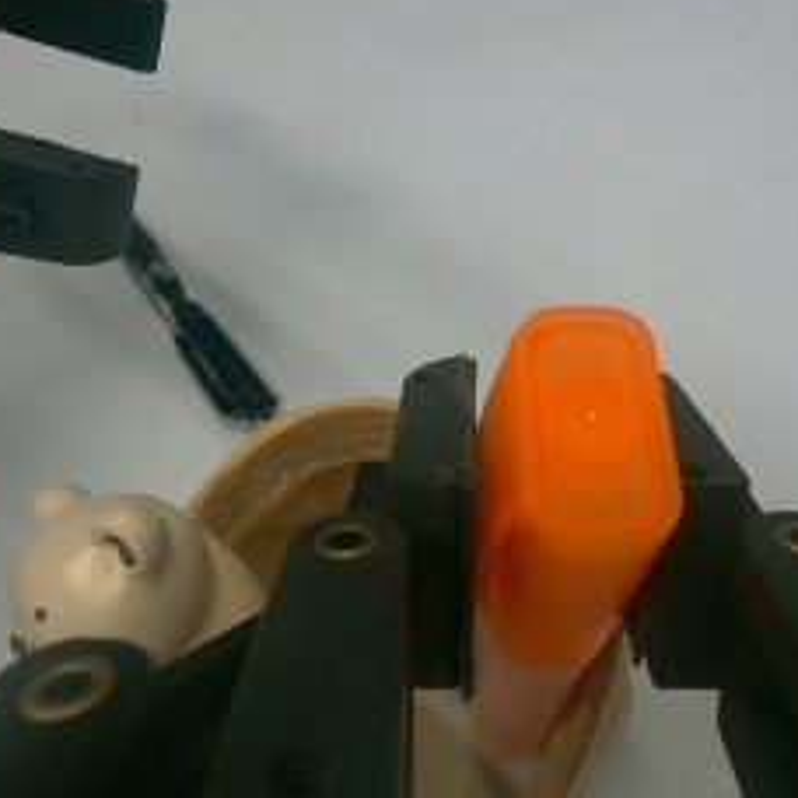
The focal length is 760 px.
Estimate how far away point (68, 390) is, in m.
0.252
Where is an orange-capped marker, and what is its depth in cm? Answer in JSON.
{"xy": [579, 467], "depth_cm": 7.3}
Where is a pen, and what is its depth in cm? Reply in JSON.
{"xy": [190, 334], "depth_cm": 24.6}
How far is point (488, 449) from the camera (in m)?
0.085
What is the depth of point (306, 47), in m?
0.335
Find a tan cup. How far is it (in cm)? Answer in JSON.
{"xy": [288, 442], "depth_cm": 12.7}
